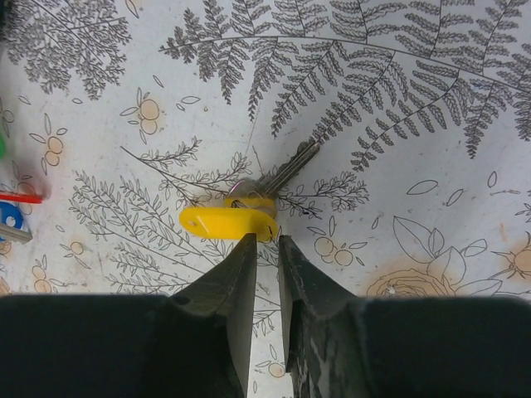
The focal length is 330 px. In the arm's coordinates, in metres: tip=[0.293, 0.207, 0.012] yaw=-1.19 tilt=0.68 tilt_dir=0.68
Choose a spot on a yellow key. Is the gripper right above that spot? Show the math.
Yellow key: at (211, 223)
Spot straight below the gripper: (266, 243)
Error right in the picture ≈ -0.025 m
Error up in the picture ≈ 0.009 m
Picture right, in the arm's axes = (cos(yaw), sin(yaw)) = (cos(-1.19), sin(-1.19)) = (0.372, -0.928)
Picture up, in the arm's axes = (-sin(yaw), cos(yaw)) = (0.928, 0.372)
Move = error right × picture right + error up × picture up = -0.025 × (0.372, -0.928) + 0.009 × (0.928, 0.372) = (-0.001, 0.027) m
New position = tip + move = (0.293, 0.207) + (-0.001, 0.027) = (0.292, 0.234) m
Distance to move = √((-0.001)² + 0.027²) = 0.027 m
Lined up (within 0.02 m)? 0.027 ≥ 0.02, so no
